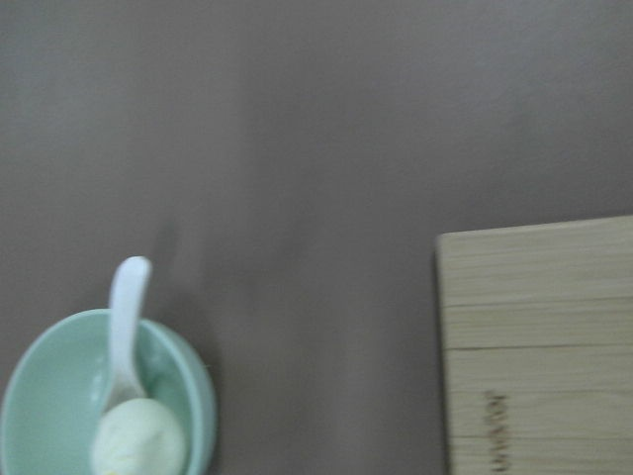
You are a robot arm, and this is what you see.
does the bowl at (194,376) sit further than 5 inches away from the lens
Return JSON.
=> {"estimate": true}
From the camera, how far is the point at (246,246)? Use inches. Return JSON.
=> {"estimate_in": 12.2}
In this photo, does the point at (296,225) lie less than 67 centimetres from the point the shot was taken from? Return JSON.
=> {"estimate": true}
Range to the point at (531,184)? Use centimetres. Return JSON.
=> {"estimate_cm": 26.6}
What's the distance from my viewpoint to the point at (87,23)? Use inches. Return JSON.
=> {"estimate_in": 14.9}
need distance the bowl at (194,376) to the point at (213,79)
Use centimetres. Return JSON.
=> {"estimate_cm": 21.1}
